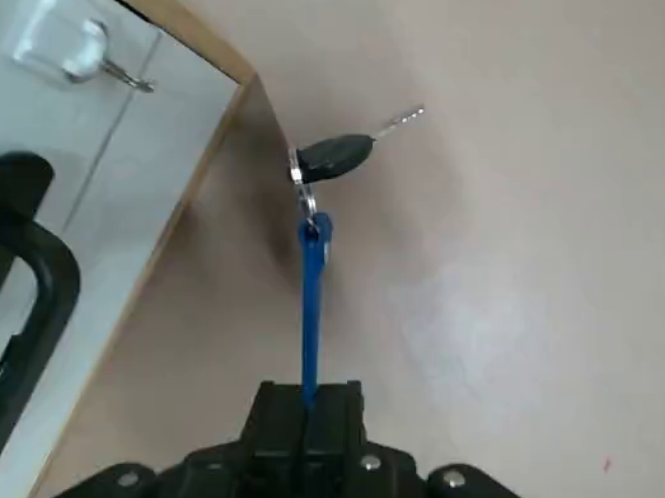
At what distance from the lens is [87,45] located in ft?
0.486

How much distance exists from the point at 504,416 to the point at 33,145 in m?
0.286

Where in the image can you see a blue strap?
[310, 283]

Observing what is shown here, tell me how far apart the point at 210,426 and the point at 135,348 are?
0.072 m

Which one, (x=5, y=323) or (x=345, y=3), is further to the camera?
(x=345, y=3)

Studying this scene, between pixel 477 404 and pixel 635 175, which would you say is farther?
pixel 477 404

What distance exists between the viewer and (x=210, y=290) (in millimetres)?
317

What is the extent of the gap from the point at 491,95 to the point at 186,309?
229 millimetres

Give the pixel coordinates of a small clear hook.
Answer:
(90, 47)

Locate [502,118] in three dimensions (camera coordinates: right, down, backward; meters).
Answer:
(0.099, -0.076, -0.283)

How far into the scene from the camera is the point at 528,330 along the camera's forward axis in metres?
0.296

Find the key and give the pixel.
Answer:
(337, 155)

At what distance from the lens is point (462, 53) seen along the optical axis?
28.2 cm

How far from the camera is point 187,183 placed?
11.70 inches

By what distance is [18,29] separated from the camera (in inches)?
5.09

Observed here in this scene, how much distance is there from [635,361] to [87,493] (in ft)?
0.996

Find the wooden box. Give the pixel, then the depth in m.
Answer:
(140, 33), 0.175 m

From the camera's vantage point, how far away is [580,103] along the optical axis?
0.909 feet

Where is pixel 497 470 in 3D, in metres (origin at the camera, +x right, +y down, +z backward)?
(0.106, 0.142, -0.309)

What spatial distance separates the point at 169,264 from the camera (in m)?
0.317
